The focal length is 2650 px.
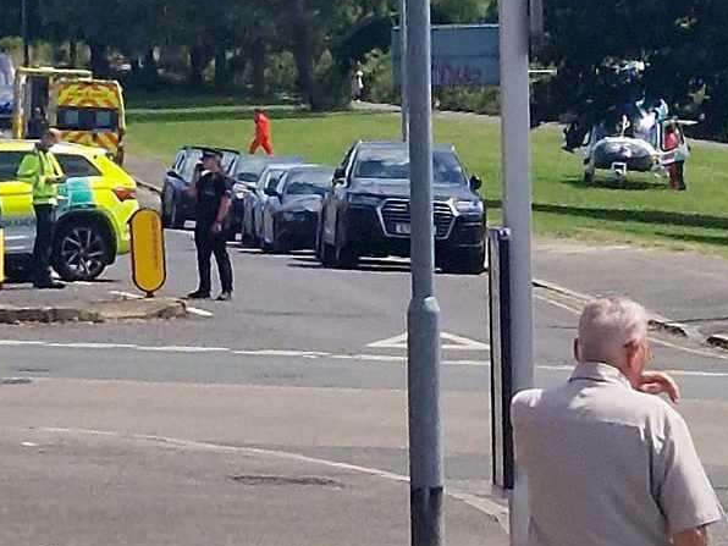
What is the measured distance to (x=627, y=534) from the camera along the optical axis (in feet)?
22.9

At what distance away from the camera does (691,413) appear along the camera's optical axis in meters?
21.5

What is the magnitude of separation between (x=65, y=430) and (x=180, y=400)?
2.60 meters

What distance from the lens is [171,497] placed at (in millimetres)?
16151

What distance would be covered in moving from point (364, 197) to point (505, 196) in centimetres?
2961

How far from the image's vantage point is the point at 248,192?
1859 inches

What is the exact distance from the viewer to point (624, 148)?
223 feet

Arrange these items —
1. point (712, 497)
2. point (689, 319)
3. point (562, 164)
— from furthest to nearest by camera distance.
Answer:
point (562, 164) → point (689, 319) → point (712, 497)

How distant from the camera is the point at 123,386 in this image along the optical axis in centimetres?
2378

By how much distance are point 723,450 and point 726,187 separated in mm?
48145

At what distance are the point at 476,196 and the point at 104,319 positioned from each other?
34.6ft

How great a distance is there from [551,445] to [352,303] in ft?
85.6

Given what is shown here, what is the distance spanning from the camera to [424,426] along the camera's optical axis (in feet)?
44.8

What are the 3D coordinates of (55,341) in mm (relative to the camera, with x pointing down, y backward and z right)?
(729, -28111, -3276)

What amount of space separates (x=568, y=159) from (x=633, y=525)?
71.8 m

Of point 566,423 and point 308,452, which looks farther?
point 308,452

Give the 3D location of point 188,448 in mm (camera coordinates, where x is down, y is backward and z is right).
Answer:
(1259, -19008, -1255)

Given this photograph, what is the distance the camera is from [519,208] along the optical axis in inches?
413

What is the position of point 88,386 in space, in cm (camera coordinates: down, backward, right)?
(102, -2378, -247)

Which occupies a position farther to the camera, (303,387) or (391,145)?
(391,145)

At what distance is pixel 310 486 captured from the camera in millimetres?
16942

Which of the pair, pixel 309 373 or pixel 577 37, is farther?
pixel 577 37

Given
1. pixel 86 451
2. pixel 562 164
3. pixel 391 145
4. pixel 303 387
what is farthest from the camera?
pixel 562 164
